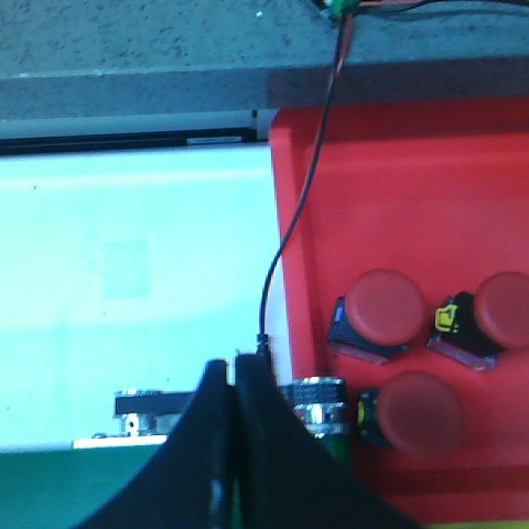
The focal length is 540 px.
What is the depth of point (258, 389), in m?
0.096
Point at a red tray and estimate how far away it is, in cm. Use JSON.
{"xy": [449, 193], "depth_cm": 35.8}
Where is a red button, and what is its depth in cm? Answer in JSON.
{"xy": [385, 303], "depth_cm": 25.7}
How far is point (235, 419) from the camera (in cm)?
9.0
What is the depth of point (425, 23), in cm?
29.3
